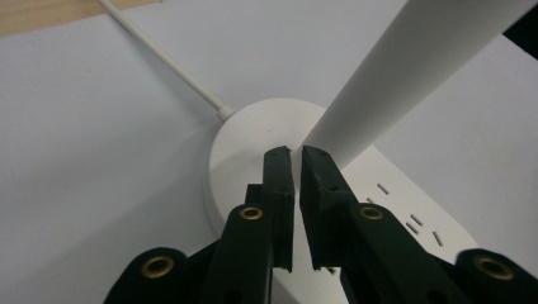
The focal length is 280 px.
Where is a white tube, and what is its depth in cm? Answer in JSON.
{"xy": [439, 31], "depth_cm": 6.2}
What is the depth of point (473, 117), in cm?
26.8
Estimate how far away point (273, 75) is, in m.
0.22
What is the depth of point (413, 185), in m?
0.16
